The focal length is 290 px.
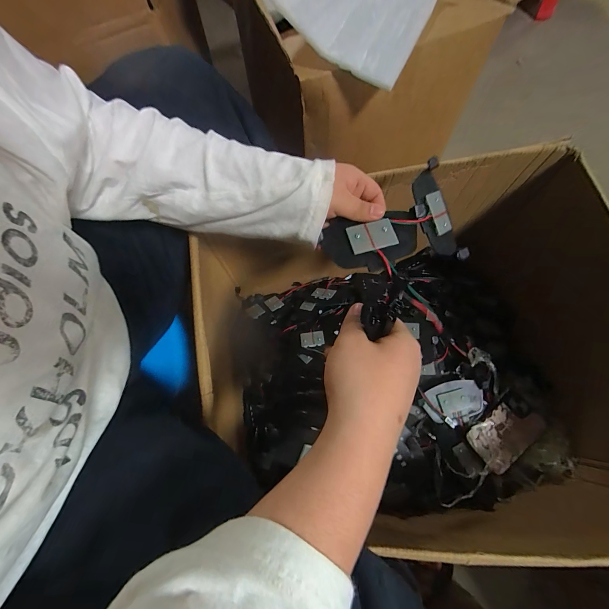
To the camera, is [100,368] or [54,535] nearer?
[54,535]

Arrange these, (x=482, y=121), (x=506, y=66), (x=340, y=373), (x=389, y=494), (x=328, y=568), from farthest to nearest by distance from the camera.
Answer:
(x=482, y=121) → (x=506, y=66) → (x=389, y=494) → (x=340, y=373) → (x=328, y=568)

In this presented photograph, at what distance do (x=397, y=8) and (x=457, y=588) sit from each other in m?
0.994

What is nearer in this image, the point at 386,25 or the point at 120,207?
the point at 120,207

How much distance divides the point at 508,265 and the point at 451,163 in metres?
0.299

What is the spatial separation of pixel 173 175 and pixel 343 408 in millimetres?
247

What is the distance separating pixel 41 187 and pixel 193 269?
169 millimetres

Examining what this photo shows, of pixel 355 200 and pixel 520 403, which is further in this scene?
pixel 520 403

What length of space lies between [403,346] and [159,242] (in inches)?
12.95

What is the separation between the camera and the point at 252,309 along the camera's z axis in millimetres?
665

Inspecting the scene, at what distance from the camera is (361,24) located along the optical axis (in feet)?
1.571

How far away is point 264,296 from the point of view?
712 mm

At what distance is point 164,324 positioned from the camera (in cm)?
42.3

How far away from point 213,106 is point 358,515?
19.15 inches

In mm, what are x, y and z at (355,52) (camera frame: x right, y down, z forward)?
(81, -398, 462)

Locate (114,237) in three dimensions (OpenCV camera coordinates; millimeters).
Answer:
(-227, -80, 349)

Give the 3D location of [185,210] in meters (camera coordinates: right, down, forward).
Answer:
(-0.118, -0.093, 0.290)

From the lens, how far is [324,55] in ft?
1.509

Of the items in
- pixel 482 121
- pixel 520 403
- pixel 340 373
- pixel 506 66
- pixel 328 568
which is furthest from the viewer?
pixel 482 121

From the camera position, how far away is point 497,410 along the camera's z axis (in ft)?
1.589

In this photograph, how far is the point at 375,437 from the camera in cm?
16.0

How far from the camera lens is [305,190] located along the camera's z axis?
0.267 meters

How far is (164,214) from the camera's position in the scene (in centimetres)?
30.5
